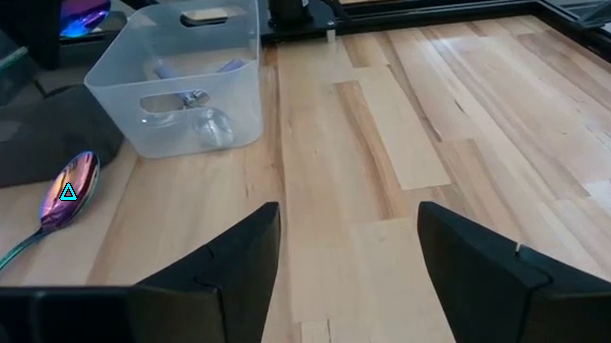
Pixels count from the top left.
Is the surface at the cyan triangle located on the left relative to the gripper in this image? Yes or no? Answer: Yes
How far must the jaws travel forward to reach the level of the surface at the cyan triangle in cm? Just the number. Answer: 15.0
